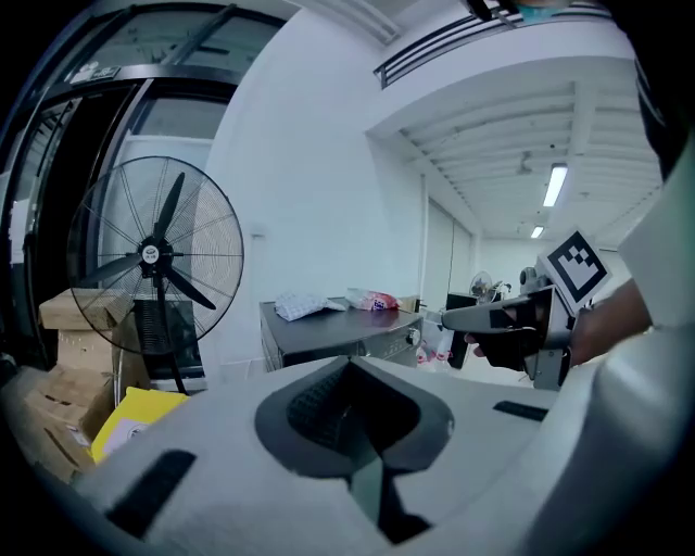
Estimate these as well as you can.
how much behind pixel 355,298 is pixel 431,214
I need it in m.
1.78m.
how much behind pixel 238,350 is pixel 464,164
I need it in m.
0.95m.
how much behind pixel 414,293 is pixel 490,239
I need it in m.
1.98m.
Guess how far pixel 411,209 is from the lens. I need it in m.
Looks like 1.89m.
